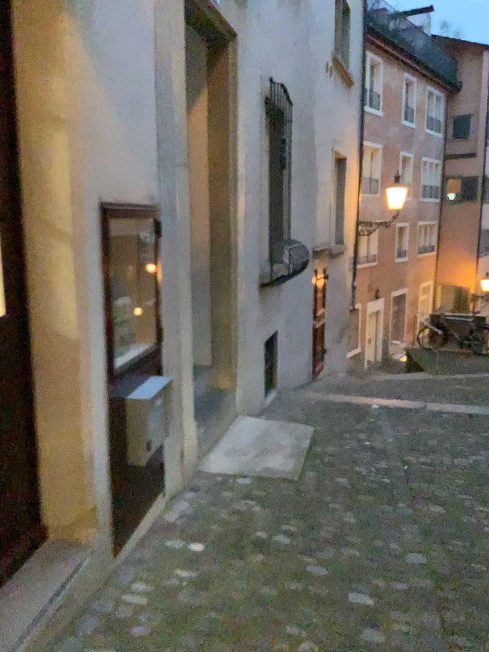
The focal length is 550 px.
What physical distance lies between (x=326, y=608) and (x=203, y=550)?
65 centimetres

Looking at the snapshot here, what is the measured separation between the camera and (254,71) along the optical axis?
4.63m

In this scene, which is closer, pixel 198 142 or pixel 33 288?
pixel 33 288

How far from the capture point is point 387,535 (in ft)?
9.23

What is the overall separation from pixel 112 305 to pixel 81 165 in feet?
2.31

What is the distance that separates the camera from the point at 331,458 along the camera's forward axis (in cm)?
391

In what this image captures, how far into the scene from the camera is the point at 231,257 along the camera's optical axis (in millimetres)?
4484

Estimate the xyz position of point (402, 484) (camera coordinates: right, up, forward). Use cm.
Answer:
(102, -106, 351)

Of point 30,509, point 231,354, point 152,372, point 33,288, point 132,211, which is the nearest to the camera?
point 33,288

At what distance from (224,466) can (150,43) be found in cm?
246

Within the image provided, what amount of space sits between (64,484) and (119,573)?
502mm

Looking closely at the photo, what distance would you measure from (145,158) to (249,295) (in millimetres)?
2480

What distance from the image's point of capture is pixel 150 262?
279 centimetres

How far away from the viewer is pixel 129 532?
2.48 metres

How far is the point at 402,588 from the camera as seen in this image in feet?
7.61

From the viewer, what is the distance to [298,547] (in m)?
2.61

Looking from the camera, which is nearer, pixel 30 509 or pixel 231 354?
pixel 30 509

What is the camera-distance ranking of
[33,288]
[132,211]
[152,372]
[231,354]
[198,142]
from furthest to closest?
[231,354] > [198,142] > [152,372] > [132,211] > [33,288]

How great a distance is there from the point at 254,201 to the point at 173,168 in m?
1.98

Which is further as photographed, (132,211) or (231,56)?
(231,56)

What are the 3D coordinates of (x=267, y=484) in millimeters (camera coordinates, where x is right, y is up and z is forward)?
(147, -1013, 3363)

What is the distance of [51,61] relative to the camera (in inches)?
72.2

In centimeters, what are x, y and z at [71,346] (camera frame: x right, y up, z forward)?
(-64, -10, 203)
